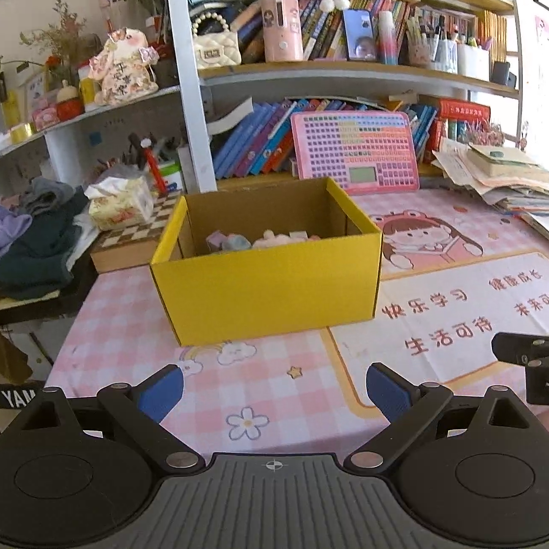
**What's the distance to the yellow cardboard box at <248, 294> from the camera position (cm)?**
33.2 centimetres

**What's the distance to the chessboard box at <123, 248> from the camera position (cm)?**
51.7 centimetres

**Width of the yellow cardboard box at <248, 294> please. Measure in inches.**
9.4 inches

